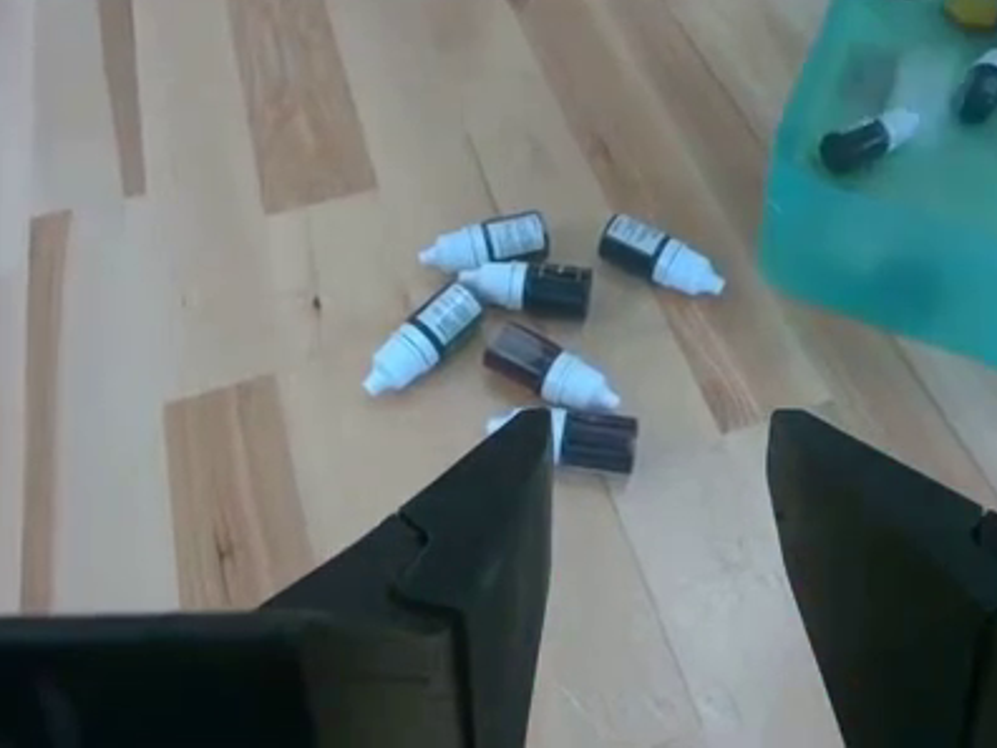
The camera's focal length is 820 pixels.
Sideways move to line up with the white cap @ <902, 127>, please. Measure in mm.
129 to the right

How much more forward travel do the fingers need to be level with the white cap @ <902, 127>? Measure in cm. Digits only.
27

